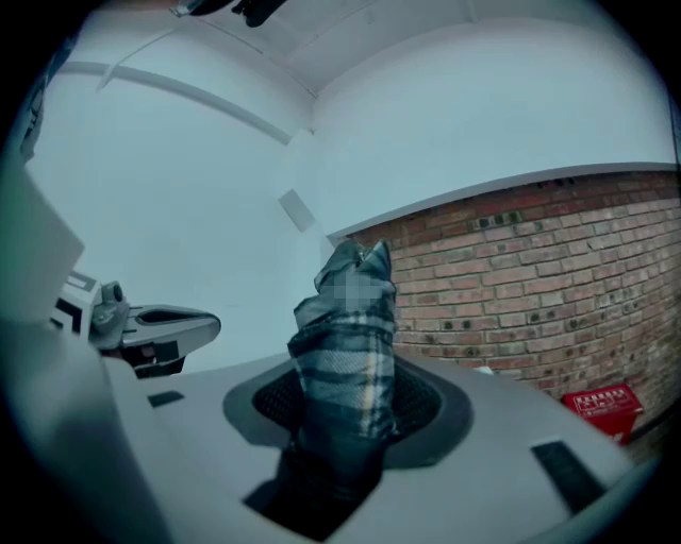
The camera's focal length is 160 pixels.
What distance separates the spot at pixel 484,247 from the camera (centimetres)? Roughly is fine.
54
Which object lies further away from the lens, the spot at pixel 454,170 or the spot at pixel 320,244?
spot at pixel 320,244
Estimate the real-world distance between the spot at pixel 462,364 and the spot at pixel 454,170. Use centimetres. Roughly is fine.
81
